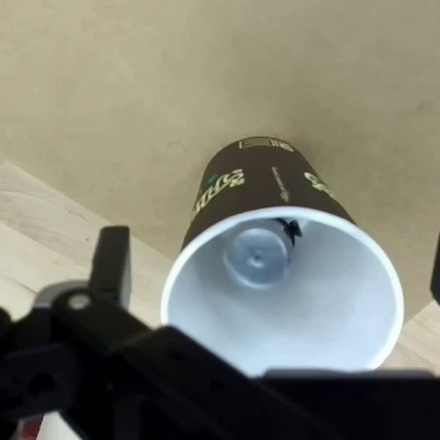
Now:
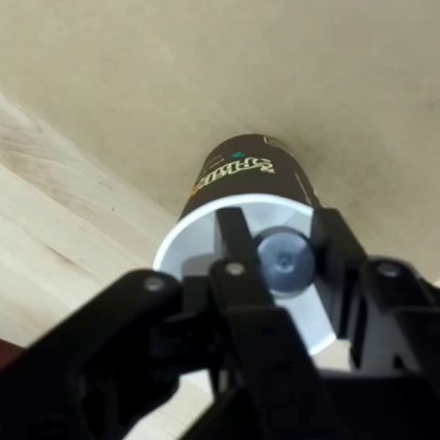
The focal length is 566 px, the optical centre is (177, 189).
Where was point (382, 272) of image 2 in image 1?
on the gripper
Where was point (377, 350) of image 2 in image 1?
on the gripper
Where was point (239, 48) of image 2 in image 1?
[206, 60]
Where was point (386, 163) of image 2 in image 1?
[376, 173]
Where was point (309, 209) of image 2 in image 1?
moved
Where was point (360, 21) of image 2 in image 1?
[336, 21]
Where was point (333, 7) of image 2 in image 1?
[305, 8]
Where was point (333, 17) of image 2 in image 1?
[306, 19]
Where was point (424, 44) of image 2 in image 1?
[408, 42]
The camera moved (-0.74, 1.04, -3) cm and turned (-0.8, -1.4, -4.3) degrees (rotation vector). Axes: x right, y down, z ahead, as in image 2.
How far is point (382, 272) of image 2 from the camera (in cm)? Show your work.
Same point in image 1: it moves with the camera, so can't triangulate
Estimated depth ≈ 12.6 cm
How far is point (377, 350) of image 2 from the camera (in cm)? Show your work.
Same point in image 1: it moves with the camera, so can't triangulate
Estimated depth ≈ 11.4 cm
